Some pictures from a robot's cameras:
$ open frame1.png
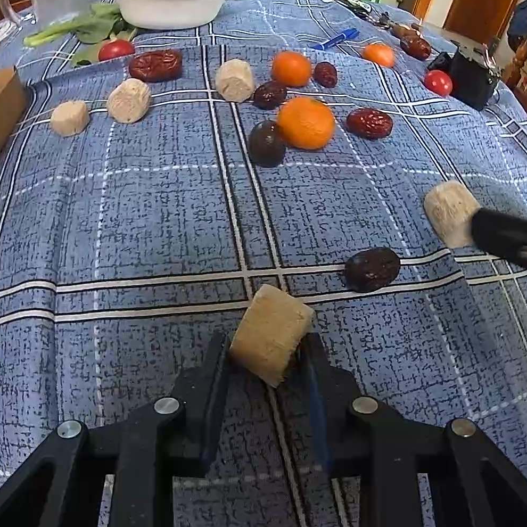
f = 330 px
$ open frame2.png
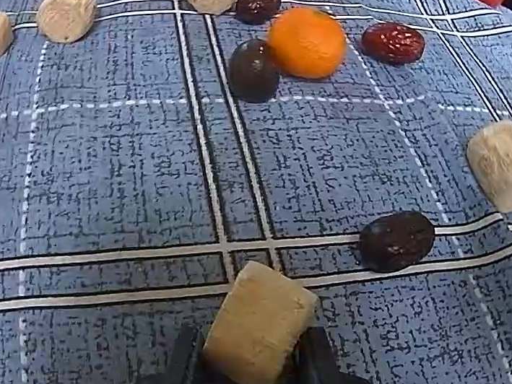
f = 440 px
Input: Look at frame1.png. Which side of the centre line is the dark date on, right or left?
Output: right
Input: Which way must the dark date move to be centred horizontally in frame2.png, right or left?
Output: left
